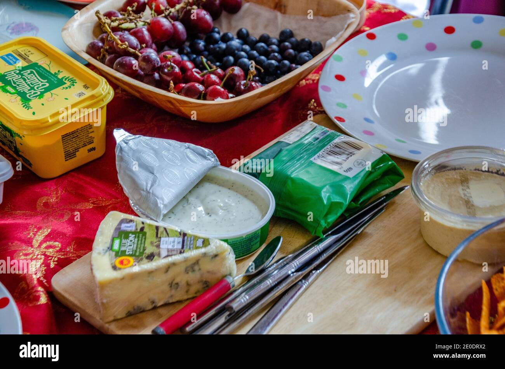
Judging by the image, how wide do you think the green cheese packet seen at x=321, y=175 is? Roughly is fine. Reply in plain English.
Around 4 inches across.
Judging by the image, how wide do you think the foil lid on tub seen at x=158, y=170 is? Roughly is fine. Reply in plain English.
Around 3 inches across.
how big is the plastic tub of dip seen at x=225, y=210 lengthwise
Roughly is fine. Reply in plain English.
My estimate is 5 inches.
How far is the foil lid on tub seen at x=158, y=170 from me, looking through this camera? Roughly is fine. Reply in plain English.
Roughly 27 inches.
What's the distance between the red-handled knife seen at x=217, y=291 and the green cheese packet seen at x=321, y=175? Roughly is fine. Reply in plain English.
approx 6 inches
